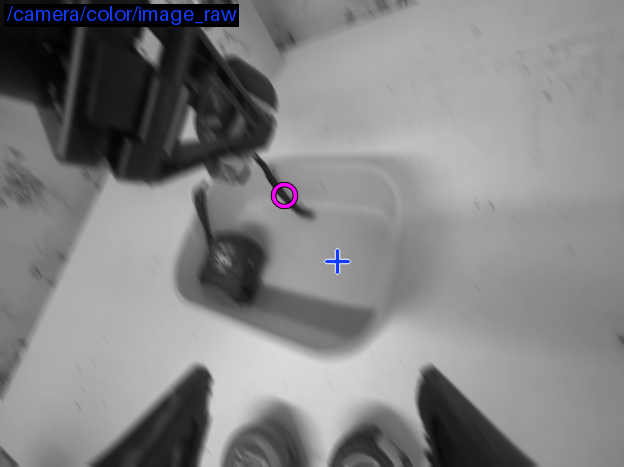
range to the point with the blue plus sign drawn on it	28.7 centimetres
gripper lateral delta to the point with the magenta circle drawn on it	left 3.1 centimetres
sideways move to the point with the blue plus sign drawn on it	right 3.0 centimetres
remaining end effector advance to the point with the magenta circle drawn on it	24.1 centimetres
